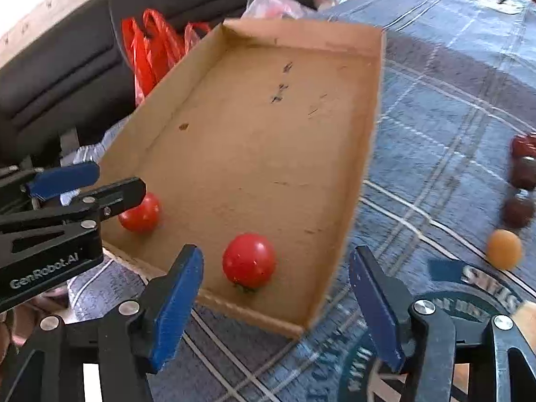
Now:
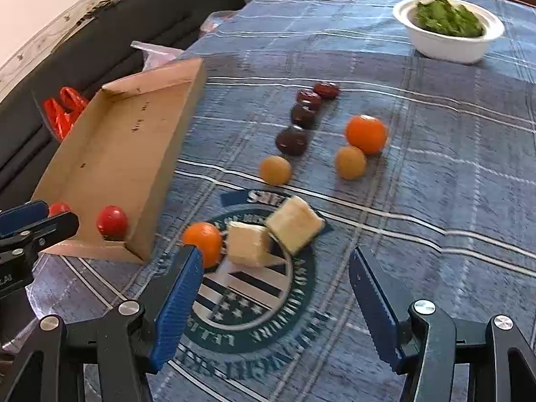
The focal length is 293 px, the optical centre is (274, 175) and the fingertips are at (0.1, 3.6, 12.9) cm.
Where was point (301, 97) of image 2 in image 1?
[522, 148]
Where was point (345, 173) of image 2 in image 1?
out of view
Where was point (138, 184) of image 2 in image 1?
[288, 191]
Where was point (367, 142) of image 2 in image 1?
out of view
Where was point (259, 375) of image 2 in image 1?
out of view
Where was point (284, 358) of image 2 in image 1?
out of view
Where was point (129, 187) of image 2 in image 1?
[272, 190]
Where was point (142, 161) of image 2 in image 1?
[295, 154]
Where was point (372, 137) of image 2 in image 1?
out of view
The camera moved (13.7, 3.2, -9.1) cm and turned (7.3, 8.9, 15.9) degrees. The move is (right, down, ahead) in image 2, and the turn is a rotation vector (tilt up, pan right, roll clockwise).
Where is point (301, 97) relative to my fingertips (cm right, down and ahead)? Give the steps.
Same point in image 1: (522, 148)
Lens distortion: too large to triangulate
Depth ≈ 30.3 cm
Right of the camera ≈ 2.9 cm
Down from the camera ≈ -8.3 cm
From the fingertips = (right, down, depth) − fingertips = (2.9, -8.3, 30.3) − (0.1, 3.6, 12.9) = (2.8, -11.9, 17.4) cm
If I closed now, would that point be between the fingertips? no
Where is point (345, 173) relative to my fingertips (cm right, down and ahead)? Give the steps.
Same point in image 1: out of view, so can't triangulate
Depth ≈ 23.0 cm
Right of the camera ≈ 5.8 cm
Down from the camera ≈ -0.1 cm
From the fingertips = (right, down, depth) − fingertips = (5.8, -0.1, 23.0) − (0.1, 3.6, 12.9) = (5.7, -3.7, 10.1) cm
If I closed now, would that point be between the fingertips? no
